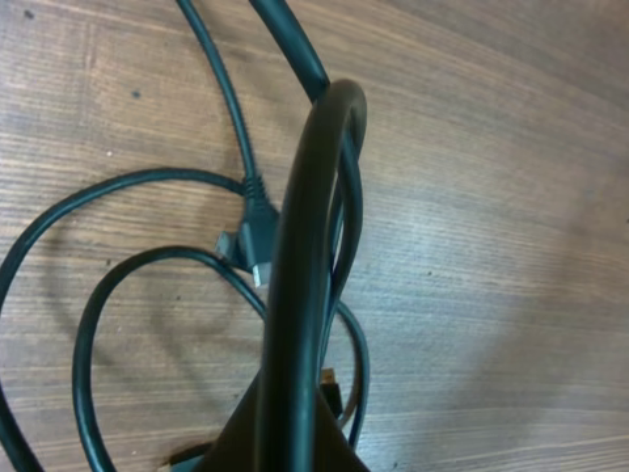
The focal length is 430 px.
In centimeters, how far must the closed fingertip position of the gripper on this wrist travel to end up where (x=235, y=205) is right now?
12.6

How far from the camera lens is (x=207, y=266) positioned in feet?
0.669

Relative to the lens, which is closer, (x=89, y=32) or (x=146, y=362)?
(x=89, y=32)

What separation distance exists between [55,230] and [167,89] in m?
0.078

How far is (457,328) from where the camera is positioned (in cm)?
28.5

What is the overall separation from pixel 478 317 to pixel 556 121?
0.147 m

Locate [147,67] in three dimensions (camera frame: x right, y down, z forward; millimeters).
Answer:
(-73, -74, 182)

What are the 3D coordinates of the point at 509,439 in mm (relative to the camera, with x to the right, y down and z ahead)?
(144, 152, 322)

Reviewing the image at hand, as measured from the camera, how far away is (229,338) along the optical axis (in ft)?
0.700

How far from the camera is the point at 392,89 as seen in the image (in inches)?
9.45

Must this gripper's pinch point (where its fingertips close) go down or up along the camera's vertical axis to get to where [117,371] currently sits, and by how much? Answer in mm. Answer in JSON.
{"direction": "down", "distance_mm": 29}

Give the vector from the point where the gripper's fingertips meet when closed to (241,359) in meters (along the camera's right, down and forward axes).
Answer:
(-0.031, 0.030, 0.122)

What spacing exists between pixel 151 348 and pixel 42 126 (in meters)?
0.108

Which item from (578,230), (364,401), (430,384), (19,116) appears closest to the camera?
(19,116)

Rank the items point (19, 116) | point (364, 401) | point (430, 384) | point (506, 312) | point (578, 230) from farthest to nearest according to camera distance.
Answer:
point (578, 230)
point (506, 312)
point (430, 384)
point (364, 401)
point (19, 116)

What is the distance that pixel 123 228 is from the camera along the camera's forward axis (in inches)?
7.26

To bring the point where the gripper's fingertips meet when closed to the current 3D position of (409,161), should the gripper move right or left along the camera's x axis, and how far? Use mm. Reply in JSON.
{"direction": "right", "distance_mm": 62}

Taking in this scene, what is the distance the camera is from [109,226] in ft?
0.596

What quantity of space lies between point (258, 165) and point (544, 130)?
209 millimetres

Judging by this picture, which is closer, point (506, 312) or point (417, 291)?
point (417, 291)

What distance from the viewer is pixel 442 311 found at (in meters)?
0.277

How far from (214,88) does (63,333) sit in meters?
0.129

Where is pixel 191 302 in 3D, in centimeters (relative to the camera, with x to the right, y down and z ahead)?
(-5.9, 3.2, 20.2)

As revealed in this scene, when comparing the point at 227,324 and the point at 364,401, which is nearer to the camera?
the point at 227,324

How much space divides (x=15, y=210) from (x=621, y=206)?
410 millimetres

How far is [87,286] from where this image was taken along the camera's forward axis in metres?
0.180

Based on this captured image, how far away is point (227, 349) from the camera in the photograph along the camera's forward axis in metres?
0.213
